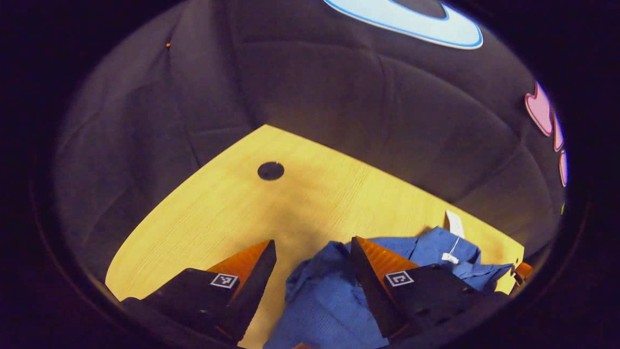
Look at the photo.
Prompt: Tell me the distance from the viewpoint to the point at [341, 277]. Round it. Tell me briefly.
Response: Maybe 18 cm.

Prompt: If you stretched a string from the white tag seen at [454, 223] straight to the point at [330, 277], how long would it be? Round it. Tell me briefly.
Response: That's roughly 32 cm.

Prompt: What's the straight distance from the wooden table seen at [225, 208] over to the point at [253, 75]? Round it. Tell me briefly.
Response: Roughly 33 cm.

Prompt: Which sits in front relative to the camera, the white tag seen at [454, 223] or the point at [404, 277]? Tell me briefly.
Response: The point at [404, 277], it seems.

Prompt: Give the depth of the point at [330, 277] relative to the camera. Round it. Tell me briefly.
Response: 18 cm, roughly.

